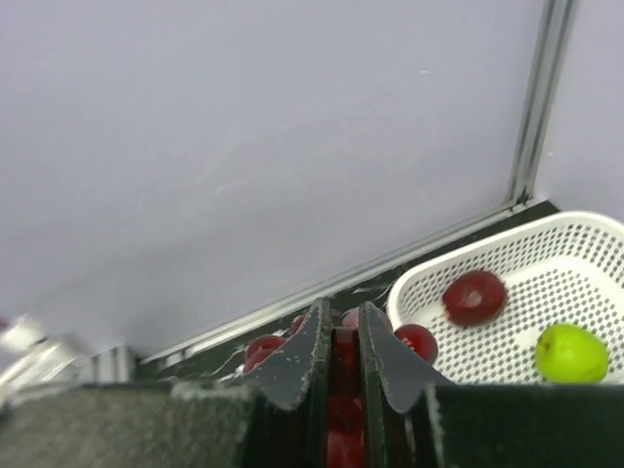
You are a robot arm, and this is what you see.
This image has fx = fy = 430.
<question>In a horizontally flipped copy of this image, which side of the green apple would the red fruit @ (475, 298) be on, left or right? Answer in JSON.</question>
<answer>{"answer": "right"}</answer>
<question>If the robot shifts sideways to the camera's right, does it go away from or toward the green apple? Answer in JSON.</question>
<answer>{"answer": "toward"}</answer>
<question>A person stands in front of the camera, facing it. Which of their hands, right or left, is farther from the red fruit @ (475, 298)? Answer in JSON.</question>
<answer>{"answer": "right"}</answer>
